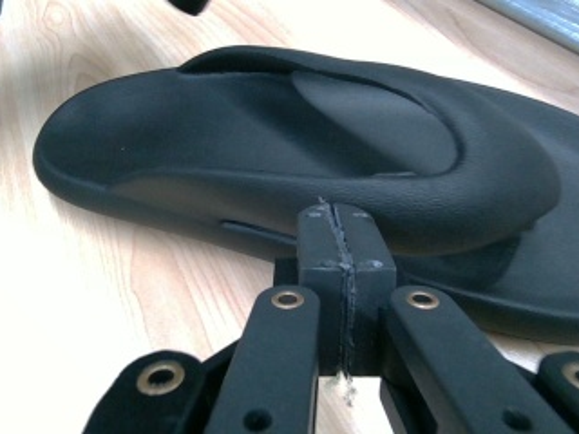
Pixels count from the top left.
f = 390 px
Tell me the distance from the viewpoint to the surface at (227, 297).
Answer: 16.7 cm
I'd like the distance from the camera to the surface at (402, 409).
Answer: 6.7 cm
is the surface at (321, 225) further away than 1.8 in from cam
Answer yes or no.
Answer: yes
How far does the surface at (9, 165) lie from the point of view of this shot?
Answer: 23.5 cm
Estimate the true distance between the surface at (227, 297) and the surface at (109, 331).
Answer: 5.2 cm
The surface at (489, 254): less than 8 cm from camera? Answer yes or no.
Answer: no
